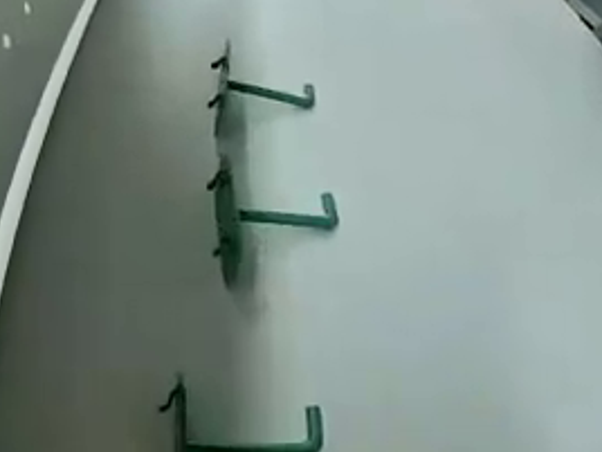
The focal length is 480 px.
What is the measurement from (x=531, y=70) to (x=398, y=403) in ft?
0.696

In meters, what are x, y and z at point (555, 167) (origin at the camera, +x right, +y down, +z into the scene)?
(0.123, -0.030, 0.203)

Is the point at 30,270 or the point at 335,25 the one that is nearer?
the point at 30,270

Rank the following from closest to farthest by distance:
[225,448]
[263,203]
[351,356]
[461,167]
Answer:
[225,448], [351,356], [263,203], [461,167]

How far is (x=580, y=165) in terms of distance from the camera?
0.207 m

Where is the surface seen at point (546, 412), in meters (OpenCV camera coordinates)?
(0.087, 0.060, 0.138)

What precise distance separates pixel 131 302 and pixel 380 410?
0.086m

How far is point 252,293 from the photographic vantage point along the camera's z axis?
0.499 ft

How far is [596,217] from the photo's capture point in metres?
0.190

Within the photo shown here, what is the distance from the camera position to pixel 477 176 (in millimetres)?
192

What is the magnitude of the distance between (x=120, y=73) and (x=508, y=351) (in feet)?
0.673

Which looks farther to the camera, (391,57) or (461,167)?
(391,57)

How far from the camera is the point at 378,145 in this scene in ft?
0.641

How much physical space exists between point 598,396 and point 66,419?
7.22 inches

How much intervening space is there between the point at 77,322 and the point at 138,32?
0.539 ft

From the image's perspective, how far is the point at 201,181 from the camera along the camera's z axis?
0.176 m

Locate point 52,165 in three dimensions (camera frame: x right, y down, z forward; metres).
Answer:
(-0.100, -0.027, 0.174)

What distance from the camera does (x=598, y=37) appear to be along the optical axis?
0.981 feet

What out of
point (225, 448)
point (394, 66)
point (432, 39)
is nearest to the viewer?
point (225, 448)

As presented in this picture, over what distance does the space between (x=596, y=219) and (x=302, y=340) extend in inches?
5.90

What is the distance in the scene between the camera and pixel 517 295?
162 mm

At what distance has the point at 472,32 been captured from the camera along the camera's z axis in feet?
0.857

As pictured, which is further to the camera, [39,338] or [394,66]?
[394,66]
